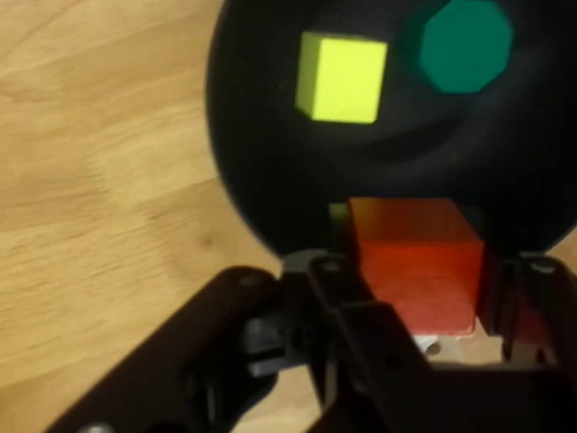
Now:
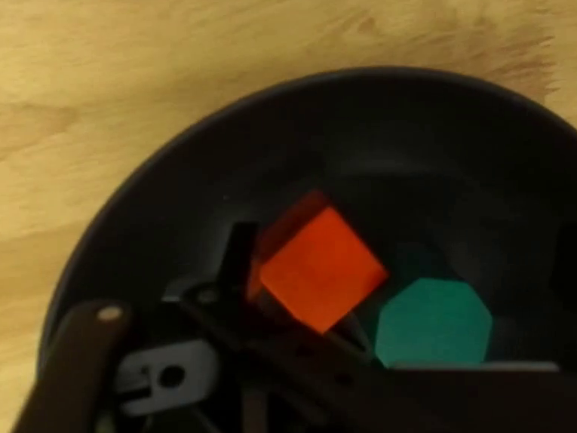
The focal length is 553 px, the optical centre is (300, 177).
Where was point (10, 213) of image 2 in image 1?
[139, 10]
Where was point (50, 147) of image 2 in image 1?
out of view
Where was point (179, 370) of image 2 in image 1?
on the gripper
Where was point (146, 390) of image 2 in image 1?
on the gripper
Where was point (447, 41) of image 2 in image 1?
out of view
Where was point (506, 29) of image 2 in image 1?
out of view
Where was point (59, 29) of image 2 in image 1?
out of view
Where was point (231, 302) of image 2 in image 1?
on the gripper
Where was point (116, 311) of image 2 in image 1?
on the gripper
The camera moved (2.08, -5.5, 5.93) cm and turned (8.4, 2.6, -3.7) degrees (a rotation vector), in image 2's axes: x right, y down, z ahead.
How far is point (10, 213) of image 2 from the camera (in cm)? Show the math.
Match in image 1: (139, 10)
Lens distortion: small
Without the rotation = (139, 10) rotated by (-8.4, -2.6, 3.7) degrees = (126, 83)
Shift in y = 83 − 213 = -130 px
Pixels from centre = 83 − 177 = -94 px
Depth = (focal length × move down − pixels from centre × move ahead) / shift = (553 × (-5.5) − (-94) × 5.93) / (-130) = (-3041.5 − (-557.42)) / (-130) = -2484.08 / (-130) = 19.1 cm
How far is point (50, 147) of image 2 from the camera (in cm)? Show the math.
Match in image 1: out of view, so can't triangulate
Depth ≈ 18.7 cm
